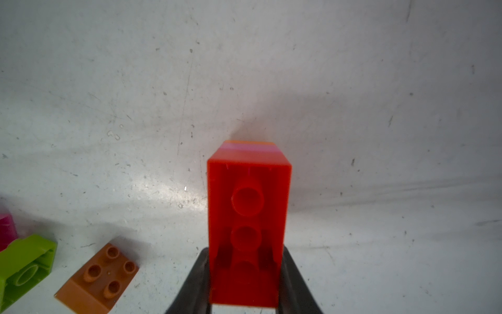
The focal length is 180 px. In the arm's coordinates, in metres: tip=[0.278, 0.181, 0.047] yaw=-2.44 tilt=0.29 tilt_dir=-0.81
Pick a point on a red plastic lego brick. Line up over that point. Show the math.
Red plastic lego brick: at (250, 281)
Going straight down, the gripper lands at: (245, 257)
Gap right in the image ≈ 0.002 m
Gap up in the image ≈ 0.004 m
Image right, in the arm's axes = (cos(yaw), sin(yaw)) = (cos(-2.44), sin(-2.44)) = (-0.764, -0.645)
Image up, in the arm's axes = (-sin(yaw), cos(yaw)) = (0.645, -0.764)
Move = gap right × image right + gap up × image up = 0.002 × (-0.764, -0.645) + 0.004 × (0.645, -0.764) = (0.001, -0.004) m
New position = tip + move = (0.278, 0.181) + (0.001, -0.004) = (0.279, 0.177) m
Length of the move = √(0.001² + (-0.004)²) = 0.004 m
Lined up to begin with (within 0.02 m)? 0.004 < 0.02, so yes
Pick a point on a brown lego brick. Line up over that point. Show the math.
Brown lego brick: at (91, 291)
Going straight down, the gripper lands at: (245, 257)
Gap right in the image ≈ -0.097 m
Gap up in the image ≈ -0.031 m
Image right, in the arm's axes = (cos(yaw), sin(yaw)) = (cos(-2.44), sin(-2.44)) = (-0.764, -0.645)
Image up, in the arm's axes = (-sin(yaw), cos(yaw)) = (0.645, -0.764)
Move = gap right × image right + gap up × image up = -0.097 × (-0.764, -0.645) + (-0.031) × (0.645, -0.764) = (0.054, 0.086) m
New position = tip + move = (0.278, 0.181) + (0.054, 0.086) = (0.332, 0.267) m
Length of the move = √(0.054² + 0.086²) = 0.102 m
Lined up to begin with (within 0.02 m)? 0.102 ≥ 0.02, so no
